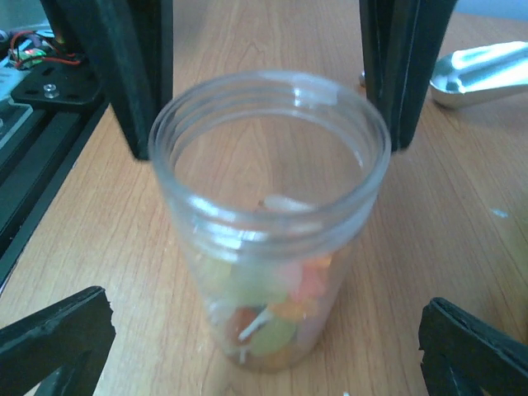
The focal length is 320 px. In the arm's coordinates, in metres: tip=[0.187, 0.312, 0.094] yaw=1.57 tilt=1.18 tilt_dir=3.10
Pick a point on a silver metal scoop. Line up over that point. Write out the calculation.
Silver metal scoop: pixel (483, 70)
Spot straight below the gripper: (268, 311)
Error right in the picture: about 0.214 m
Error up in the picture: about 0.267 m
Picture right, in the arm's axes = (cos(yaw), sin(yaw)) = (cos(1.57), sin(1.57)) = (0.001, 1.000)
Picture up, in the arm's axes = (-sin(yaw), cos(yaw)) = (-1.000, 0.001)
Move = error right * picture right + error up * picture up = 0.214 * (0.001, 1.000) + 0.267 * (-1.000, 0.001) = (-0.267, 0.214) m
Goal = tip + move = (0.187, 0.312) + (-0.267, 0.214) = (-0.080, 0.526) m
Distance to move = sqrt((-0.267)^2 + 0.214^2) = 0.342 m
Lined up before moving (within 0.02 m)? 0.342 >= 0.02, so no
